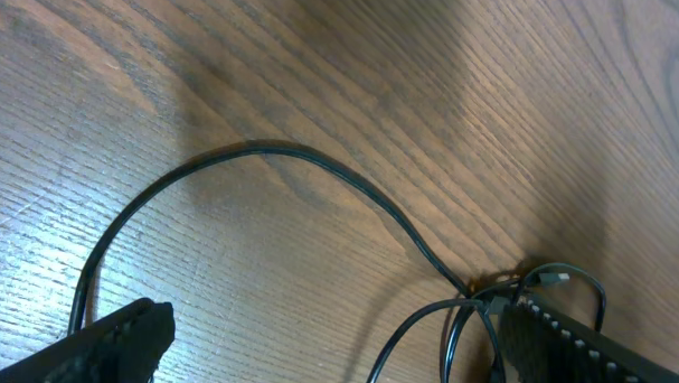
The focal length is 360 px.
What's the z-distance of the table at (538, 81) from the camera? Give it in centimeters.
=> 24.6
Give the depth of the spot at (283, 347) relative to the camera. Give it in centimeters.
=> 21.3
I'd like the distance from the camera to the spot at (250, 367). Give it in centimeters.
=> 20.7
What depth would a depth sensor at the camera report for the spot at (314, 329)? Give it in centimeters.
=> 21.8
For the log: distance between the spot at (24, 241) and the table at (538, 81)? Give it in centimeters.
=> 30.5
